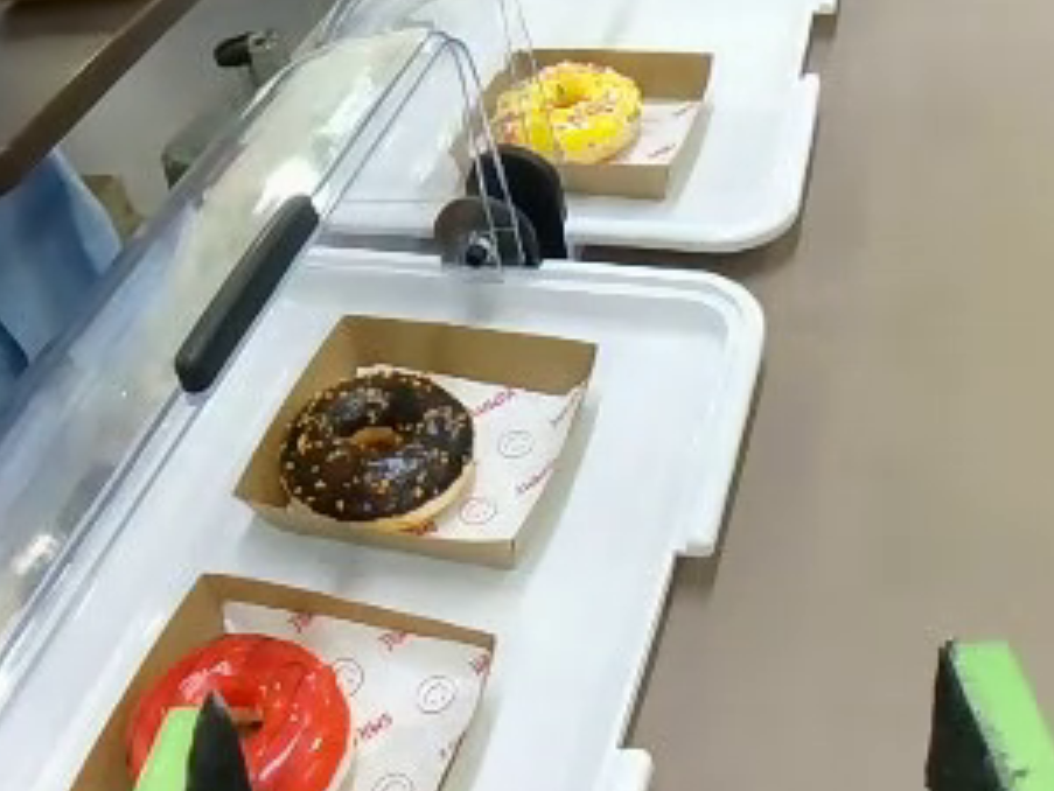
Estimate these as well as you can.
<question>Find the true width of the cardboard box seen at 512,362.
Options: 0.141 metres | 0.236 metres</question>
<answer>0.141 metres</answer>
